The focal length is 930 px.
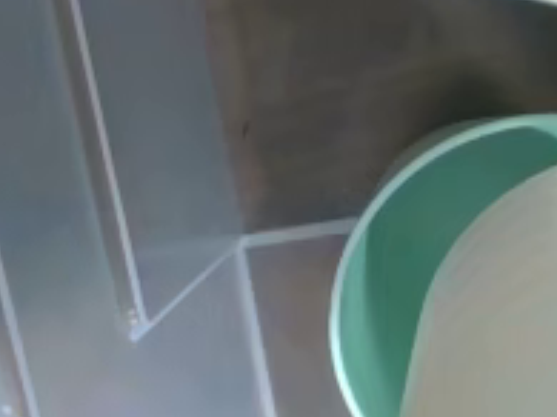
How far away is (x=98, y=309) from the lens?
15.5 centimetres

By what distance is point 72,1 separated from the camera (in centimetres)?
16.2

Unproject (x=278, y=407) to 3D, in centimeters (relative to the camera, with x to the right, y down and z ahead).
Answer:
(0.1, 5.7, 26.7)

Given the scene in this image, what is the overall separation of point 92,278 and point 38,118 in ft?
0.091

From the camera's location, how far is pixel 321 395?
264mm

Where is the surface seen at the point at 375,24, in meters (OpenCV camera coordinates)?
(0.026, -0.048, 0.242)

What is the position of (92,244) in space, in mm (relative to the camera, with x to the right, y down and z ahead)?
(-30, 6, 156)

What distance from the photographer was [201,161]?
0.234 m

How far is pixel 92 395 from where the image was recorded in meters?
0.148

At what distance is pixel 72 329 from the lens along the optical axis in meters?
0.144

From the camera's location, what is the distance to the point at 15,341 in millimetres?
127

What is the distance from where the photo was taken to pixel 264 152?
0.827 ft

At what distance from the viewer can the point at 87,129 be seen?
6.29 inches
